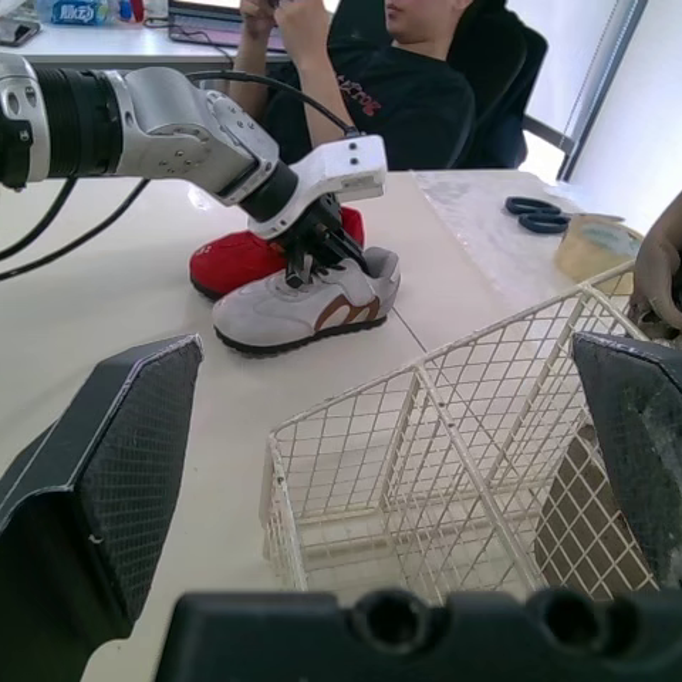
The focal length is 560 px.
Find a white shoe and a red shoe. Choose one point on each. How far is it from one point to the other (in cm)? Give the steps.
White shoe: at (266, 318), depth ≈ 43.1 cm
Red shoe: at (237, 259), depth ≈ 47.7 cm
Offset across the image ≈ 6.2 cm
Depth offset = 47.7 - 43.1 = 4.6 cm
Total distance = sqrt(offset across the image^2 + depth offset^2) = sqrt(6.2^2 + 4.6^2) = 7.7 cm
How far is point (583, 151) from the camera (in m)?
1.03
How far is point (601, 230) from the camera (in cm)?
59.9
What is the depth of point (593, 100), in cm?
100.2
